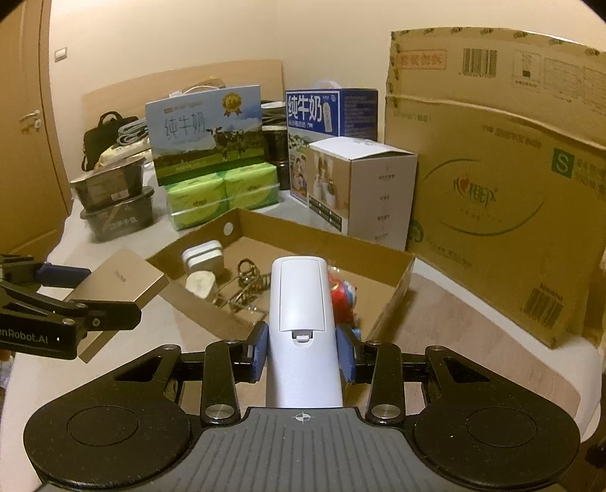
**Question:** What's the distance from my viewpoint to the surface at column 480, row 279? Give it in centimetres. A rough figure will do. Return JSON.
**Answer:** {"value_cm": 36}

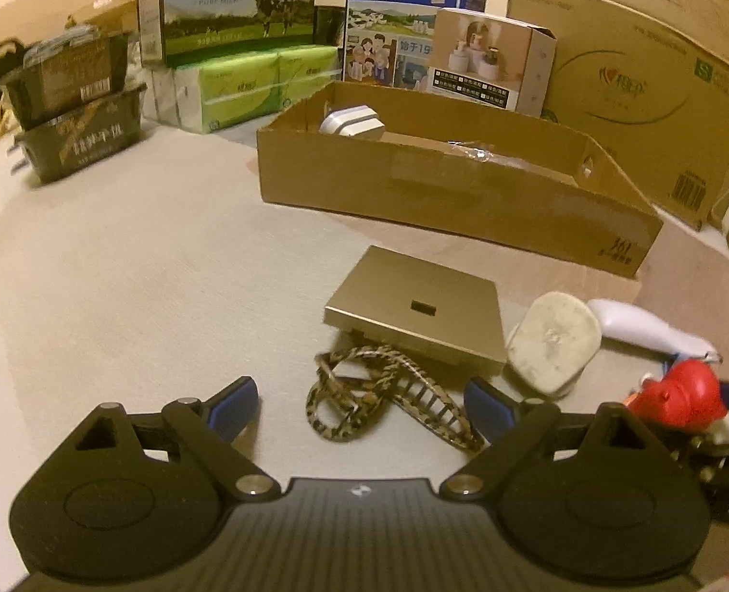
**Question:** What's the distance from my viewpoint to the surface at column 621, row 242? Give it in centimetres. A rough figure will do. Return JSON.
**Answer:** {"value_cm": 23}

